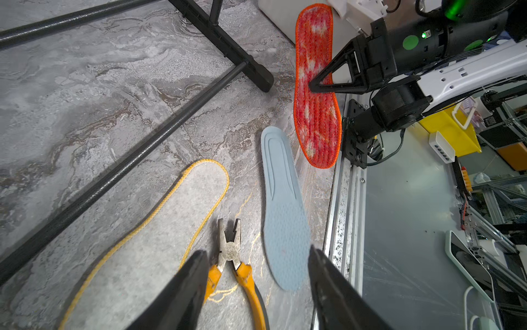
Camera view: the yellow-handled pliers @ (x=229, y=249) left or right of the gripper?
left
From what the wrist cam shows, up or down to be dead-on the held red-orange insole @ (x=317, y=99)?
up
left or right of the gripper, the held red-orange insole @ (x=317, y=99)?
right
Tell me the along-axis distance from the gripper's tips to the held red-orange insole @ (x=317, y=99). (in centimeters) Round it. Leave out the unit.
23
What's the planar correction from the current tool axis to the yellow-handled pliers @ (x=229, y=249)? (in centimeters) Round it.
4 to the left, then 11 down
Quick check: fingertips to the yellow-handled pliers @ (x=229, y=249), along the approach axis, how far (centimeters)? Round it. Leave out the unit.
9
